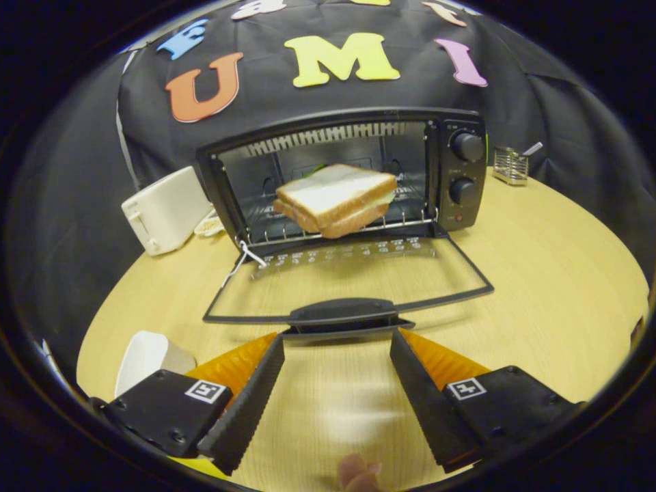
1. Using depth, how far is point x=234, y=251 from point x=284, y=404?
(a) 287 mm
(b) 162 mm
(a) 287 mm
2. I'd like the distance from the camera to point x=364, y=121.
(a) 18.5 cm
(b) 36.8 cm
(a) 18.5 cm
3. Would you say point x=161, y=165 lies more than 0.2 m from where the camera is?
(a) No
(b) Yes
(b) Yes
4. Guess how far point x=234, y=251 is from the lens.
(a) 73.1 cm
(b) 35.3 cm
(b) 35.3 cm
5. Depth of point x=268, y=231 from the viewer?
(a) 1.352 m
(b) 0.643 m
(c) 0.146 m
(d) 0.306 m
(d) 0.306 m
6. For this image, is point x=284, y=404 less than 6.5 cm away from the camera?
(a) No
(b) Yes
(a) No
